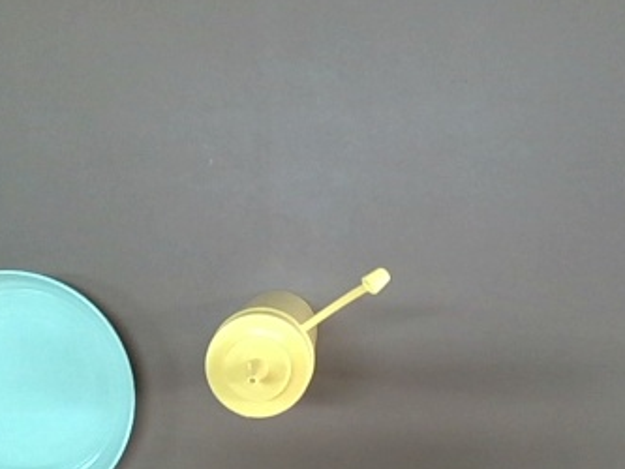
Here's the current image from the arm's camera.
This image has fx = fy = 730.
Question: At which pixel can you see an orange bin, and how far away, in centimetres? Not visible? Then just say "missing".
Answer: missing

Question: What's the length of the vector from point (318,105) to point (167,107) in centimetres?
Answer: 11.9 cm.

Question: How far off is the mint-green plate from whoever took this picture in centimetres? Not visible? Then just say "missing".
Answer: 58.6 cm.

